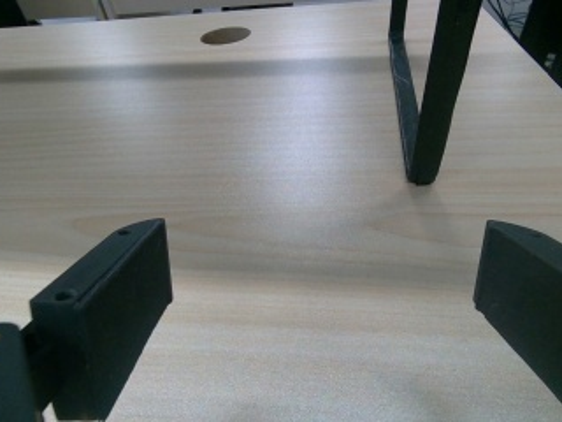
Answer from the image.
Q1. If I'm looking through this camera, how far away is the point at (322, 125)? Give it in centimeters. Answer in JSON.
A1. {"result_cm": 29.8}

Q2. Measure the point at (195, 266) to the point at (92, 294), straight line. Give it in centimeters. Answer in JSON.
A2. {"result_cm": 14.0}

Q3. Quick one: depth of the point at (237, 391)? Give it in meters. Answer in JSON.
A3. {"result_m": 0.156}

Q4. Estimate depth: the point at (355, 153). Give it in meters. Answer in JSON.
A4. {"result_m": 0.267}

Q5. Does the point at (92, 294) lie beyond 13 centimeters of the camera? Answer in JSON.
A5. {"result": false}

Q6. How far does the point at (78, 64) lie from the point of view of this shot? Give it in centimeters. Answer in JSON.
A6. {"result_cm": 44.9}

